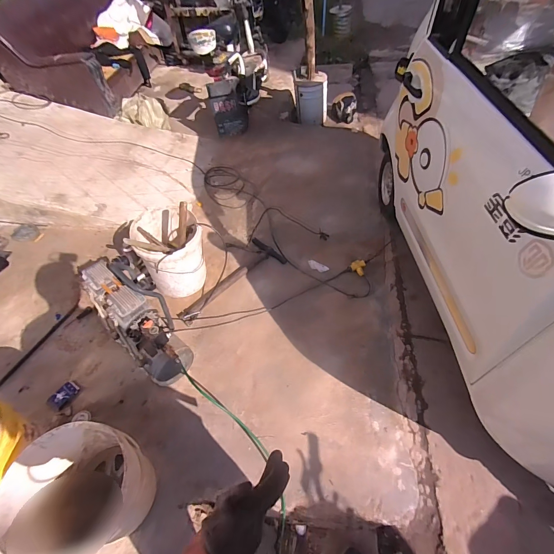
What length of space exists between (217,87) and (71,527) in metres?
2.406

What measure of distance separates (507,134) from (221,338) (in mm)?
1286

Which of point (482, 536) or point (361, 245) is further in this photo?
point (361, 245)

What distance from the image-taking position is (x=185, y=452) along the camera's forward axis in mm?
1196

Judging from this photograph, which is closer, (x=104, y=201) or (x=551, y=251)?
(x=551, y=251)

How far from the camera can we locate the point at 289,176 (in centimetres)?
221.1

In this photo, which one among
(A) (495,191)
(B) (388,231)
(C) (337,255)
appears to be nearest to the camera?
(A) (495,191)

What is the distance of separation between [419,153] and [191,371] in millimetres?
1322

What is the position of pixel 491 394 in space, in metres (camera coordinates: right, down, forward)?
(0.885, 0.484, 1.282)

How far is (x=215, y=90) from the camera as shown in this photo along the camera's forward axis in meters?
2.122

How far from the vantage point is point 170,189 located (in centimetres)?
206.5

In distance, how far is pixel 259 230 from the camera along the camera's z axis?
6.181 feet

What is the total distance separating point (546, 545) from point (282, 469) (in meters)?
1.280

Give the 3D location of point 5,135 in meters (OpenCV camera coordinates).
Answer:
(-1.728, -0.901, 1.971)

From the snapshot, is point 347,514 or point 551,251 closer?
point 551,251

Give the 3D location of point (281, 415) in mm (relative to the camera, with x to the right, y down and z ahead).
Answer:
(18, 573, 1288)

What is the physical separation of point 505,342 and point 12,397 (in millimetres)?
1847

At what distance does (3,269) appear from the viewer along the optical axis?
170.1 centimetres

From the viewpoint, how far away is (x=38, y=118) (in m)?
2.086

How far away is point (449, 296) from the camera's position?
119.3 cm

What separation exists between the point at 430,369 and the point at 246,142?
203.6 centimetres

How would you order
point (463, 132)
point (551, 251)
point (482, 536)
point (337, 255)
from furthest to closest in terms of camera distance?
point (337, 255) → point (482, 536) → point (463, 132) → point (551, 251)

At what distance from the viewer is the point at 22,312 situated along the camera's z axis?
4.973 ft
